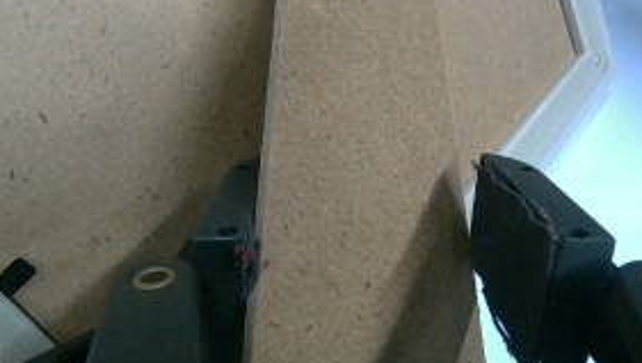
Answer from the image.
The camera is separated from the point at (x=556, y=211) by three inches.
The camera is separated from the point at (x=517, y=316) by three inches.
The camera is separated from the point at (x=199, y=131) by five inches.
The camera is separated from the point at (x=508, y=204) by three inches.
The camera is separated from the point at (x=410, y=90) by four inches.
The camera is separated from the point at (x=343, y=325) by three inches.
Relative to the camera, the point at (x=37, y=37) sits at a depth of five inches.
